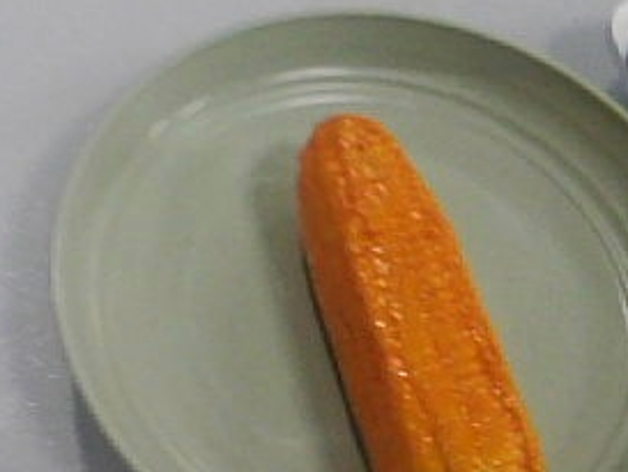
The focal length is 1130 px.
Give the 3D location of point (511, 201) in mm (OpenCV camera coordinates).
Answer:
(63, -11, 375)

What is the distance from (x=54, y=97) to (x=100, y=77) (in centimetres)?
1.8

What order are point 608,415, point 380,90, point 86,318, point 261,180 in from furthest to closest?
point 380,90 → point 261,180 → point 608,415 → point 86,318

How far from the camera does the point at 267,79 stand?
37.4 cm

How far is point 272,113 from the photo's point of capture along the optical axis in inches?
14.66

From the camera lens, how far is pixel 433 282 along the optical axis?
30.9 cm

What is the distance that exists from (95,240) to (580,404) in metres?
0.15

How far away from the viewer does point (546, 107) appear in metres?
0.38

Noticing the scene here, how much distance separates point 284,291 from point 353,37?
94 millimetres

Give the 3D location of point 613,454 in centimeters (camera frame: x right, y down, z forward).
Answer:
(8.4, 6.2, 32.7)

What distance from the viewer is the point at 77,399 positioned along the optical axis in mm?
316

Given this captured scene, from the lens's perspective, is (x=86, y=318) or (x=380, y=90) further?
(x=380, y=90)

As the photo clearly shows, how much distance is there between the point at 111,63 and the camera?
386mm

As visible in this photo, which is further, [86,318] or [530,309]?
[530,309]

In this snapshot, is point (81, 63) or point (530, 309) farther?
point (81, 63)

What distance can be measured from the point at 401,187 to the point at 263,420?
77 millimetres

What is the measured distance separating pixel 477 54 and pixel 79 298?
0.16 metres

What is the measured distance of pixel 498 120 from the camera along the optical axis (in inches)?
15.31

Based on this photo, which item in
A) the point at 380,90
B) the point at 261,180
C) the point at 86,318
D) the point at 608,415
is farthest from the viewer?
the point at 380,90

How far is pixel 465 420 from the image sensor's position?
0.29 m

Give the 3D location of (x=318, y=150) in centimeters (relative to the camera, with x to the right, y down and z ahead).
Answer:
(0.1, -2.5, 33.5)

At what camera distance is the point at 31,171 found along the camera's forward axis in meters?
0.36

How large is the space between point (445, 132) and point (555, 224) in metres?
0.05
